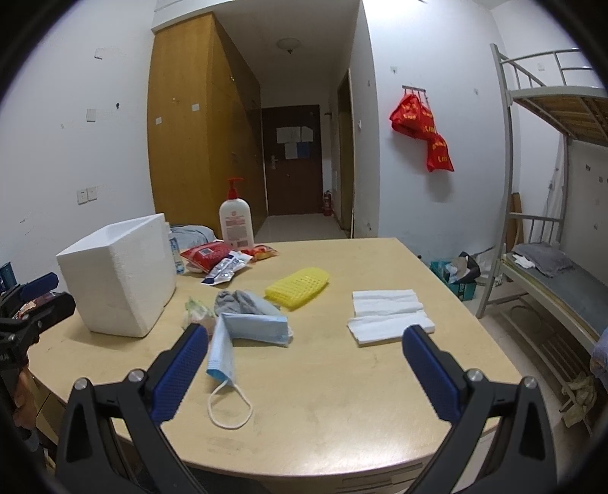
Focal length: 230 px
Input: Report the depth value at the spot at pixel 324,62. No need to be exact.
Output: The depth at the spot at pixel 324,62 is 2.5 m.
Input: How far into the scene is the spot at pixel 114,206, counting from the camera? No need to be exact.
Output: Looking through the camera, the spot at pixel 114,206 is about 1.2 m away.
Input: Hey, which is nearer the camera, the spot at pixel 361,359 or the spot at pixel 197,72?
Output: Of the two, the spot at pixel 361,359 and the spot at pixel 197,72, the one nearest the camera is the spot at pixel 361,359.
